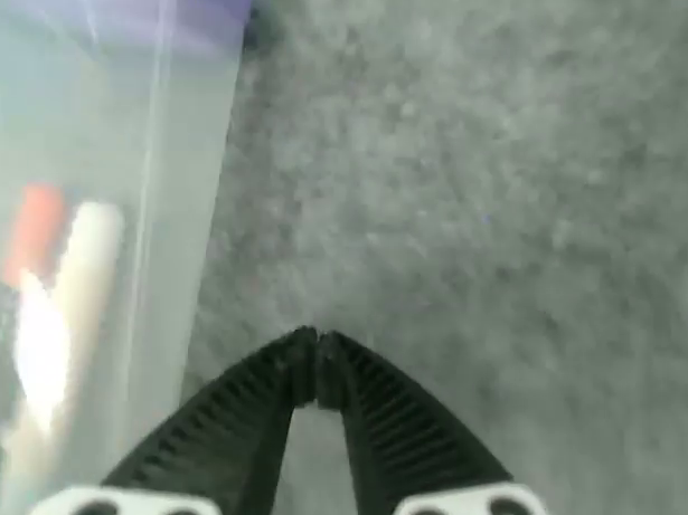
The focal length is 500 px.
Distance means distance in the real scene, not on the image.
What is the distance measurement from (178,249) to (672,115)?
12.1 cm

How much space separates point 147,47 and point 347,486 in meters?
0.118

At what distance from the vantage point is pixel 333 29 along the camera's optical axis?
11.9 centimetres

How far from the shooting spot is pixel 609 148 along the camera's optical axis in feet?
0.382

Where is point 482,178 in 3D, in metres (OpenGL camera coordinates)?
(0.033, 0.019, -0.119)

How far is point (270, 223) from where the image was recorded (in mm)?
124

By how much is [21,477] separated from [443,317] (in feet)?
0.380

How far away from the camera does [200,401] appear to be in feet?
0.324

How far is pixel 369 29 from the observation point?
0.119 meters

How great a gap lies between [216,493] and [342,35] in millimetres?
99

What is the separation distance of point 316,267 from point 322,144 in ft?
0.097

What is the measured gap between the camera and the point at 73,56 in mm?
124

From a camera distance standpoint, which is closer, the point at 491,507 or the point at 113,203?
the point at 491,507

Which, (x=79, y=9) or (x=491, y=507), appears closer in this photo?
(x=491, y=507)

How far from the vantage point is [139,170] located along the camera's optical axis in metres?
0.125

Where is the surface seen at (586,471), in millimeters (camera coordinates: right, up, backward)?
(60, -53, -123)

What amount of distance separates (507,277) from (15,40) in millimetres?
133

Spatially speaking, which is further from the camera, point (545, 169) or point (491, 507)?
point (545, 169)

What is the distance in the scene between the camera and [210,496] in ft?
0.251

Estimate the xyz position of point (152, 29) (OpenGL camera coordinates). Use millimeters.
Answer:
(-46, 54, -122)

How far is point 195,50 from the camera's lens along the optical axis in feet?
0.400
